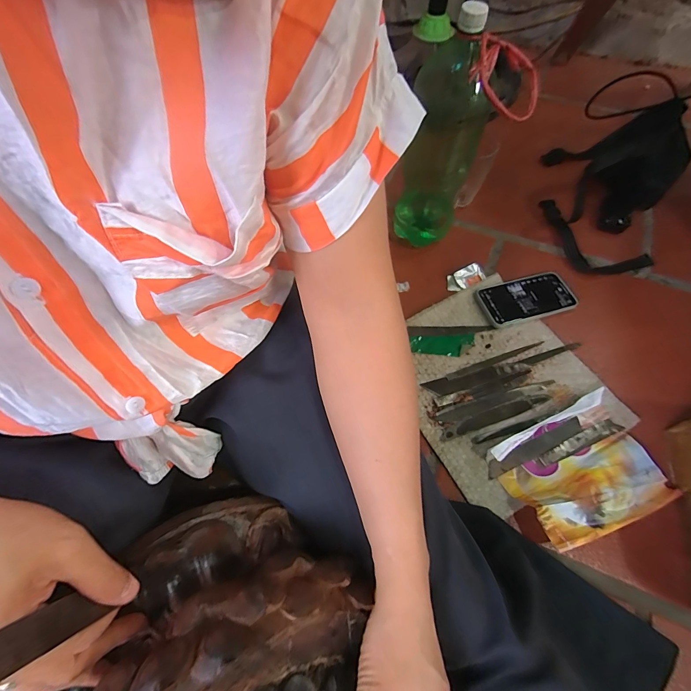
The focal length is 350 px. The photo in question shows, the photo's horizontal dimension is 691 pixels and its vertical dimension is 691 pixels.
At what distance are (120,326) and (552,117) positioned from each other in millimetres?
1124

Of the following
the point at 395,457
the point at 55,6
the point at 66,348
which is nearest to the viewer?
the point at 55,6

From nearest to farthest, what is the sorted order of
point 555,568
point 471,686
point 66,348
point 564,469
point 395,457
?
point 66,348 → point 395,457 → point 471,686 → point 555,568 → point 564,469

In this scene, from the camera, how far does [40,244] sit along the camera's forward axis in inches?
6.91

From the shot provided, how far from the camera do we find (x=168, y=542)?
26.5 centimetres

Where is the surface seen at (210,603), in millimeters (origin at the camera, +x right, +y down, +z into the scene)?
(-84, 161, 220)

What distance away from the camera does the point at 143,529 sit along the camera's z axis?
0.280m

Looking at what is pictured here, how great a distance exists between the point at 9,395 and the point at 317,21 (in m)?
0.229

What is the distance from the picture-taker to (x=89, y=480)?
27.4 centimetres

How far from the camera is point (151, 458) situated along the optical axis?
0.308m

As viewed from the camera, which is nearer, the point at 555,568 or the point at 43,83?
the point at 43,83

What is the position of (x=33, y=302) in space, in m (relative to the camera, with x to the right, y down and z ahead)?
(-0.162, -0.022, 0.183)

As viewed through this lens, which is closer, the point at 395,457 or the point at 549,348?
the point at 395,457

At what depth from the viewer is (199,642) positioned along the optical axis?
0.205 m

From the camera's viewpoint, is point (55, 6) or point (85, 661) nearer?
point (55, 6)

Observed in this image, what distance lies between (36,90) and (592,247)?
824mm

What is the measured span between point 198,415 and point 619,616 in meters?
0.498

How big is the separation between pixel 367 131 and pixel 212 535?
11.94 inches

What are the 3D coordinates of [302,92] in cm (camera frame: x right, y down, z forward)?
(-2.0, -11.9, 16.6)

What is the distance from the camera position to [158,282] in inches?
7.32

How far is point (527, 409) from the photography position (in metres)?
0.506

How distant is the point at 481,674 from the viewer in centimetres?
27.6
